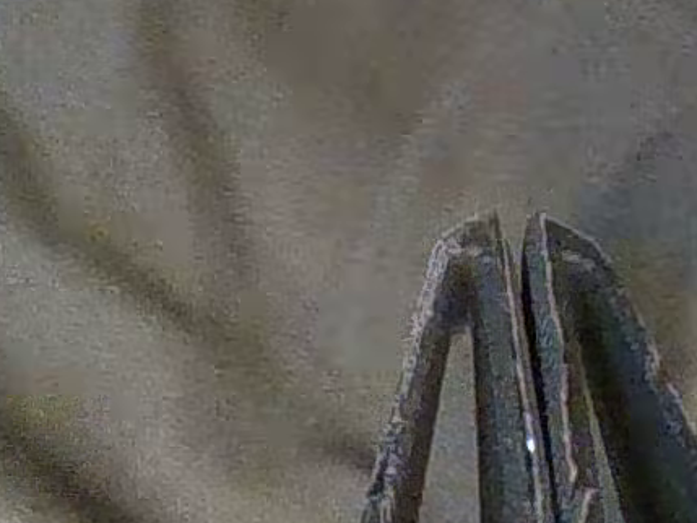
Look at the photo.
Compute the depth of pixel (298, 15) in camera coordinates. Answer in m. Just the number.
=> 0.138
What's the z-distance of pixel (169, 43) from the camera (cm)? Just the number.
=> 13.8
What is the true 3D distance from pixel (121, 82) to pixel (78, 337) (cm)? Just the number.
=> 3.5
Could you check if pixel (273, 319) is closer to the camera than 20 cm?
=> yes
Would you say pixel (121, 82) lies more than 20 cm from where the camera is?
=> no
